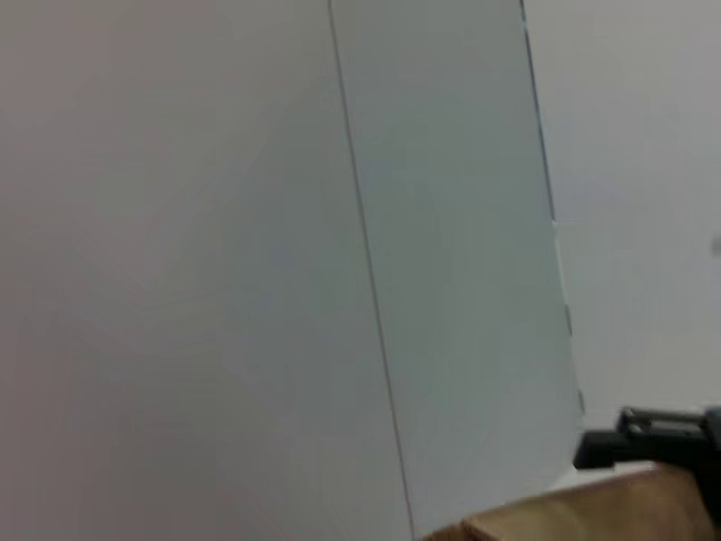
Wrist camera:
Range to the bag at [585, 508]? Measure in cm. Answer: 26.8 centimeters
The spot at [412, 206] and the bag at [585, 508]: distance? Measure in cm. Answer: 44.4 centimeters
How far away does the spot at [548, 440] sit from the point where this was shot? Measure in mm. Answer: 852 millimeters
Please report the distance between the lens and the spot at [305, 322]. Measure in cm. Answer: 55.5 centimeters
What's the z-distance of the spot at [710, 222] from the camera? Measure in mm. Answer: 802 millimeters
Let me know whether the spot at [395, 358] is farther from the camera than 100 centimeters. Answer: no
